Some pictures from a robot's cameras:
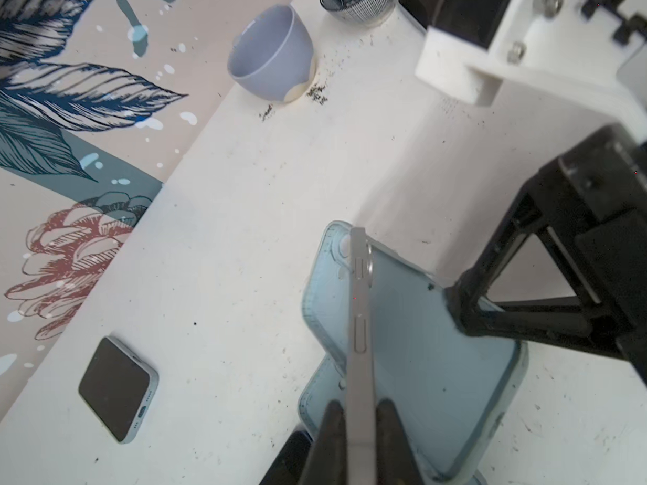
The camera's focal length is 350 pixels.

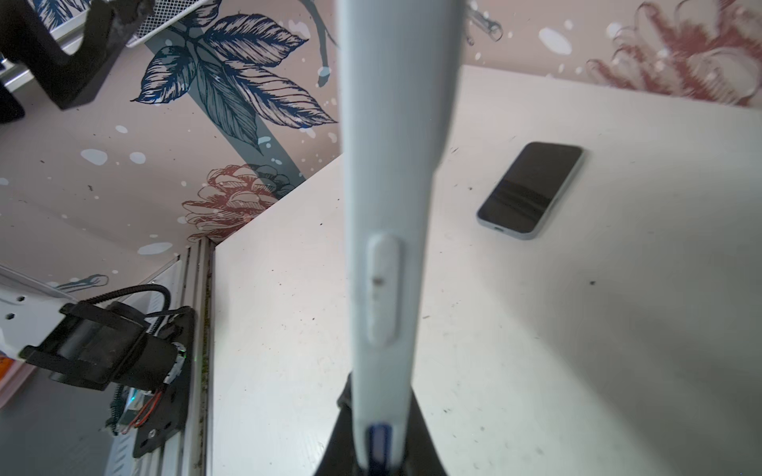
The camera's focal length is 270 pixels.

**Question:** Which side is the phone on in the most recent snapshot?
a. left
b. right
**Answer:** b. right

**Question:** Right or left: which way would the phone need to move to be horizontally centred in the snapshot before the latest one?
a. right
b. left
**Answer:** a. right

